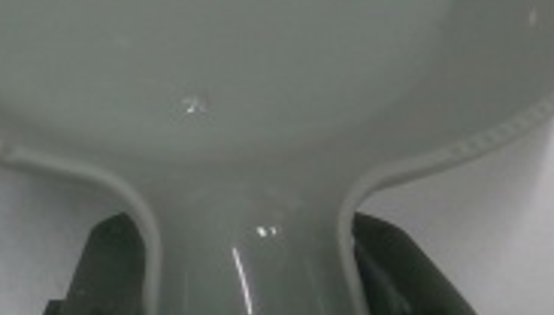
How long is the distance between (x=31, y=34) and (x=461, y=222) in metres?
0.095

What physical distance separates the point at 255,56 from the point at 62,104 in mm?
43

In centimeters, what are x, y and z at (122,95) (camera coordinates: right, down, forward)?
(-2.9, -1.2, 12.4)

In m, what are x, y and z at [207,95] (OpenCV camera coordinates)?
(-0.014, -0.012, 0.130)

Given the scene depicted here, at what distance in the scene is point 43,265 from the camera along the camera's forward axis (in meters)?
0.118

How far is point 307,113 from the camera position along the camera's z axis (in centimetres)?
13.4

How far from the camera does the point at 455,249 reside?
0.458 feet

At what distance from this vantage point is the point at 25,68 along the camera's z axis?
12.0 cm

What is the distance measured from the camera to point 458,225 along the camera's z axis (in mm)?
143

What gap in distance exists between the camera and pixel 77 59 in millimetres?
125

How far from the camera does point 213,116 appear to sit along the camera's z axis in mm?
127

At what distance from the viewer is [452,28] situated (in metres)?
0.160

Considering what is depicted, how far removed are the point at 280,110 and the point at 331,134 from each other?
0.44 inches

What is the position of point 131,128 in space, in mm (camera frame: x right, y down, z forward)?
(-27, -5, 119)

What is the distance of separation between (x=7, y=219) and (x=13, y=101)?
0.075 feet

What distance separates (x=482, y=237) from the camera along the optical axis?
144 millimetres
